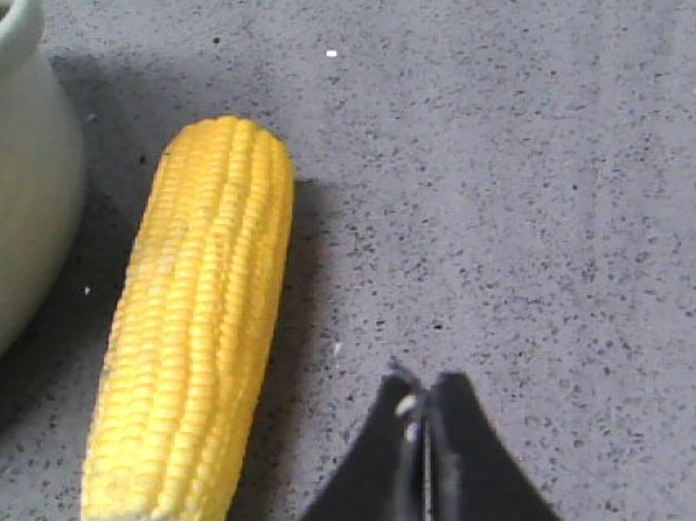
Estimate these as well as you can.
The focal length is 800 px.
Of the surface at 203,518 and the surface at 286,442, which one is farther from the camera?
The surface at 286,442.

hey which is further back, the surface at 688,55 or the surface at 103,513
The surface at 688,55.

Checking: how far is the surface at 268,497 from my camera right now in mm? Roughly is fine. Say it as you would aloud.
Two hundred fifty-one millimetres.

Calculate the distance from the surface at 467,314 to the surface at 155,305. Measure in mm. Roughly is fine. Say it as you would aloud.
One hundred five millimetres.

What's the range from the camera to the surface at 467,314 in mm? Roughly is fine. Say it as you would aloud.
Two hundred eighty-three millimetres.

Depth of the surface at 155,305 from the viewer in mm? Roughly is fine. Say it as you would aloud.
Two hundred forty-six millimetres.

